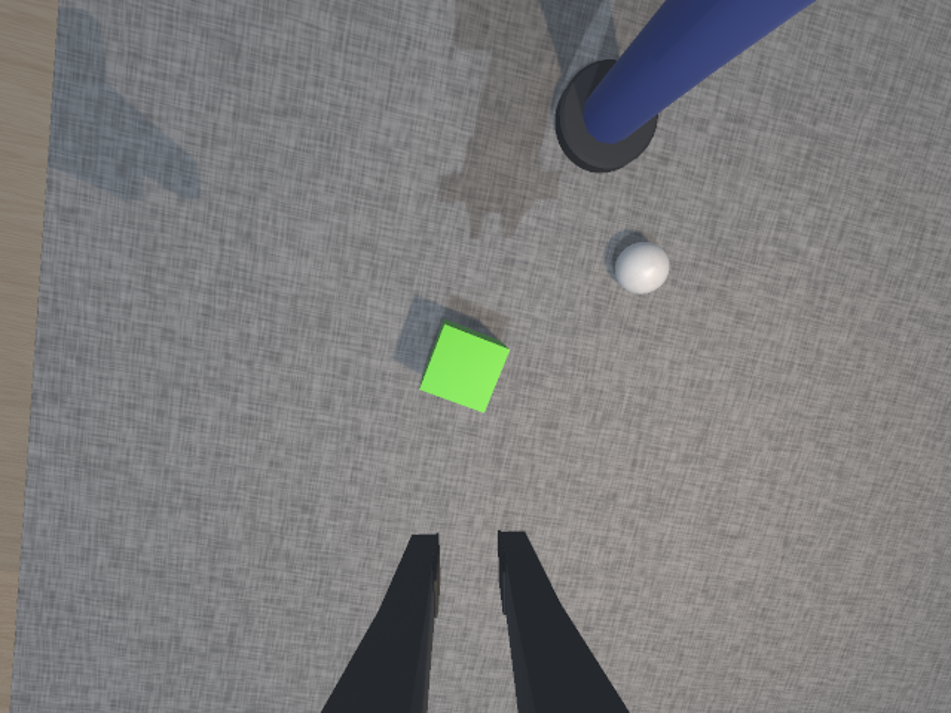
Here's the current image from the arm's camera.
> What move in the plane normal to the approach direction makes the tool tip face the ball head-on?
Right: 0.156 m and up: 0.098 m
> How far forward, along the gripper's axis, is the ball from the tips of the jaws?
0.266 m
> how much sideways and how much vertical for the gripper to target the block
Left: 0.001 m and up: 0.015 m
> Identify the one nearer the gripper fingertips: pixel (106, 388) or pixel (300, 305).
Pixel (300, 305)
> What's the along-axis gap between the gripper tips and the block?
0.245 m
> From the wrist camera view, how far is pixel (675, 536) from the fingertips?
0.439 m
